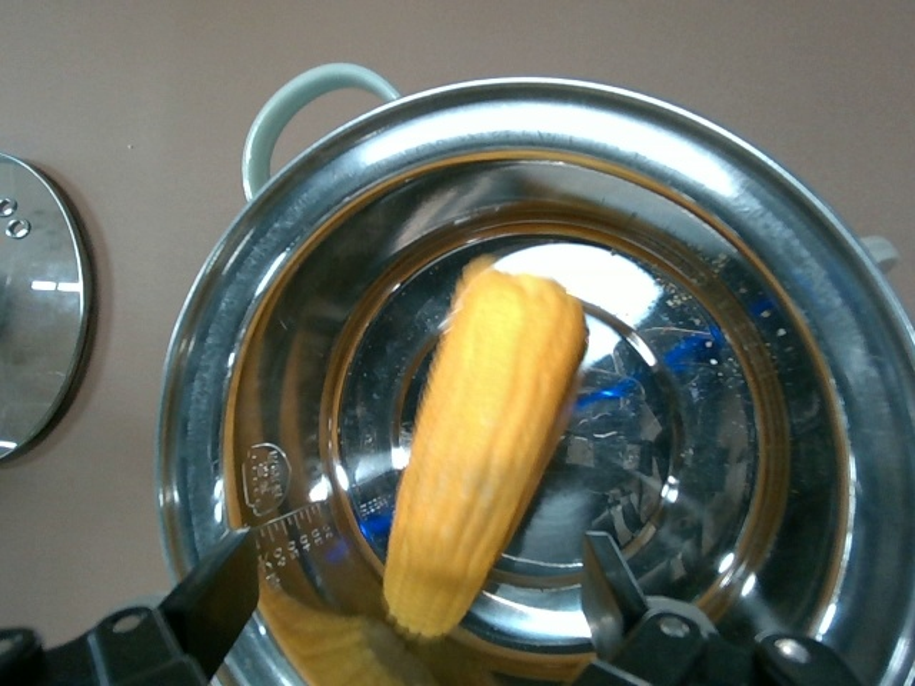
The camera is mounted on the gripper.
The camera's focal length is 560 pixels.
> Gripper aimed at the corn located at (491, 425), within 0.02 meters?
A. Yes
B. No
B
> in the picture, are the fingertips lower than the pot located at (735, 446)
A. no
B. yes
B
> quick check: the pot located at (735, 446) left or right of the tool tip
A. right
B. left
A
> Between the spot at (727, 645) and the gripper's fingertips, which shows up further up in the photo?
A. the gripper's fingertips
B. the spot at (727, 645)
A
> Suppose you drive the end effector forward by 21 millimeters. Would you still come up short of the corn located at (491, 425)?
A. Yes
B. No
A
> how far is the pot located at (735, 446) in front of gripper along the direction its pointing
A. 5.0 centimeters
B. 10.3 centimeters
A
